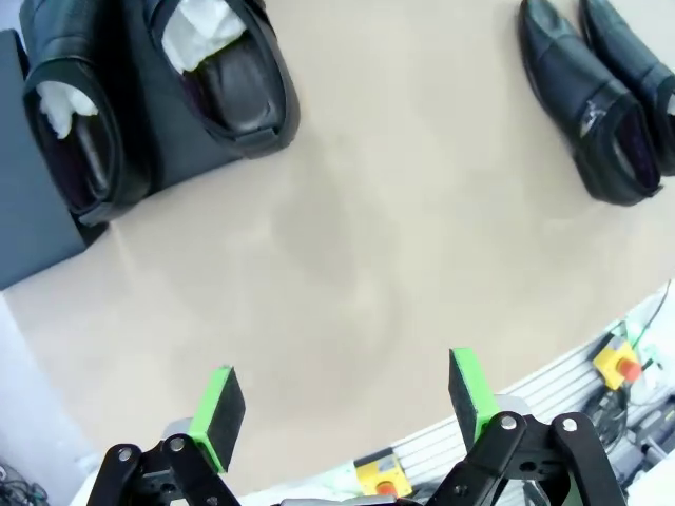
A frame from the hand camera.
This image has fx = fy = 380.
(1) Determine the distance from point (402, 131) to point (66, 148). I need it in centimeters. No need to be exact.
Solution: 32 centimeters
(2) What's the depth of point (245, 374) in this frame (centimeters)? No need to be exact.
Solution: 42 centimeters
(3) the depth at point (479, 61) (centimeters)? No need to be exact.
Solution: 37 centimeters
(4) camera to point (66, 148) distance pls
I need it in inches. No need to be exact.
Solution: 10 inches
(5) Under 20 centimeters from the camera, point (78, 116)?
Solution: No
